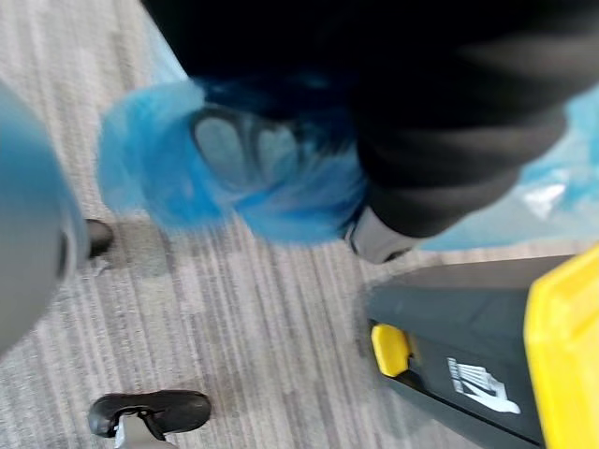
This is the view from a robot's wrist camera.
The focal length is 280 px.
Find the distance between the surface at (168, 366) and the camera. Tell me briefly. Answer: In camera coordinates, the surface at (168, 366) has a depth of 0.547m.
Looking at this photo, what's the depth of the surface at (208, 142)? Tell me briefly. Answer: Along the camera's viewing axis, the surface at (208, 142) is 0.081m out.
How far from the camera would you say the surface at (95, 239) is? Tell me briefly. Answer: The surface at (95, 239) has a depth from the camera of 0.498m.
